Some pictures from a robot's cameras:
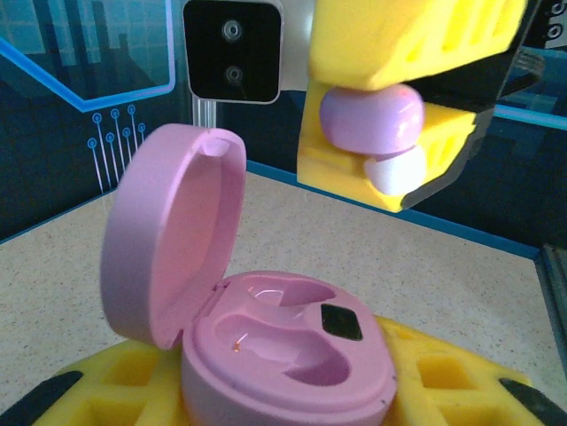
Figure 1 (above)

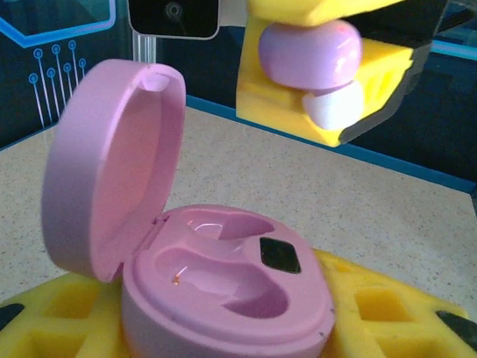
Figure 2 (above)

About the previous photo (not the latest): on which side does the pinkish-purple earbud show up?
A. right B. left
A.
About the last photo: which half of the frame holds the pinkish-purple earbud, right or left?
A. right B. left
A.
